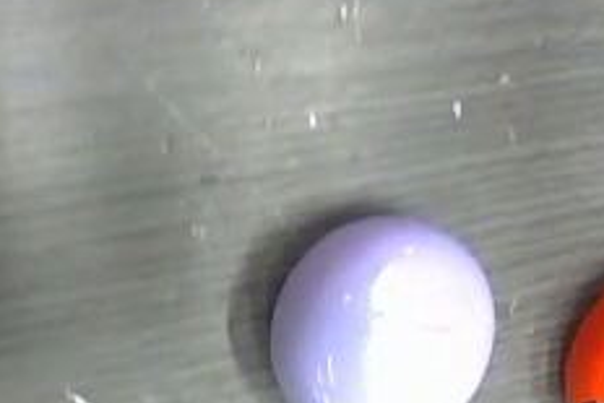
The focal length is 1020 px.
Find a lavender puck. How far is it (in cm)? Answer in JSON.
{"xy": [384, 323], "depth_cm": 20.1}
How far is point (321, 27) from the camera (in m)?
0.20
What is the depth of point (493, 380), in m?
0.24
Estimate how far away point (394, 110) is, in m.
0.21
